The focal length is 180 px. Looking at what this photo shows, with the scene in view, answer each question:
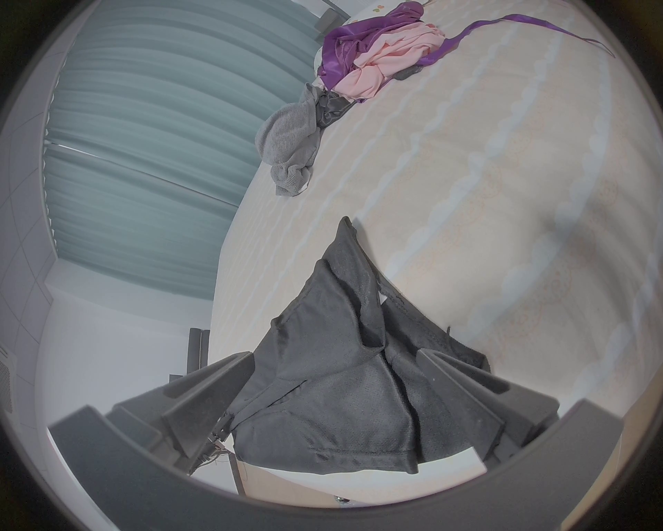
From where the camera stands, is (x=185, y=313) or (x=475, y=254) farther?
(x=185, y=313)

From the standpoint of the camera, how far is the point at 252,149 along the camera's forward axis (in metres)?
1.218

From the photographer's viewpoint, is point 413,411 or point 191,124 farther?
point 191,124

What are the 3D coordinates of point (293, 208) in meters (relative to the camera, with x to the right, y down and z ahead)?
(-0.078, -0.115, 0.352)

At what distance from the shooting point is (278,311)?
0.293m

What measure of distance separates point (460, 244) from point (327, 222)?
0.566ft

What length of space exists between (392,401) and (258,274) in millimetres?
388

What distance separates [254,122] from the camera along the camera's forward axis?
1.073m

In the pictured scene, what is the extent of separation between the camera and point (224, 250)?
1.221 m

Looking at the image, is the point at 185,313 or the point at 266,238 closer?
the point at 266,238

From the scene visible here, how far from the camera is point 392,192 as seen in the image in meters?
0.170

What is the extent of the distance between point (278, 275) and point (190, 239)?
6.177 feet

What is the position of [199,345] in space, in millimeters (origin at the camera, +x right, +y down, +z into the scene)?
(-1726, 1044, 1893)

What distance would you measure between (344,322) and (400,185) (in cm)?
14.3

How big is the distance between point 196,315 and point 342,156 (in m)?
2.764

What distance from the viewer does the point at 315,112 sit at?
13.31 inches

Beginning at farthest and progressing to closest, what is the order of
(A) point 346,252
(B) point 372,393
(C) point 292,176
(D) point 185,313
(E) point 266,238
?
(D) point 185,313 → (E) point 266,238 → (C) point 292,176 → (A) point 346,252 → (B) point 372,393

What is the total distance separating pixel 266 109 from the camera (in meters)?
1.029

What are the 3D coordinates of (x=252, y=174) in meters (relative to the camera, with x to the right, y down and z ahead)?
(-0.683, -0.787, 1.375)

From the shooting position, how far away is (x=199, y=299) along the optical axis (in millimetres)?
2232

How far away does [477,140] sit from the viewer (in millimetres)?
107

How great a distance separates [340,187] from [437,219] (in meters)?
0.154

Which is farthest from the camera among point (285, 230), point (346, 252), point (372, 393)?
point (285, 230)
